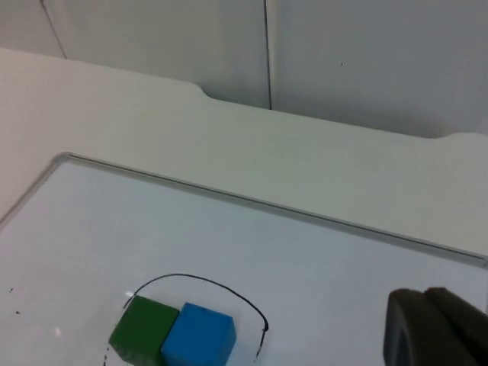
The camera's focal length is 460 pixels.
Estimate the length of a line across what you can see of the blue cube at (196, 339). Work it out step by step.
Physical size ≈ 6.3 cm
Endpoints: (170, 331), (230, 351)
Size in pixels = √((230 - 170)² + (351 - 331)²) = 63 px
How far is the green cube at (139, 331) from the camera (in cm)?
45.1
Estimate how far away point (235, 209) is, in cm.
58.5
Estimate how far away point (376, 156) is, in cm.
63.5
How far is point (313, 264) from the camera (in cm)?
52.2
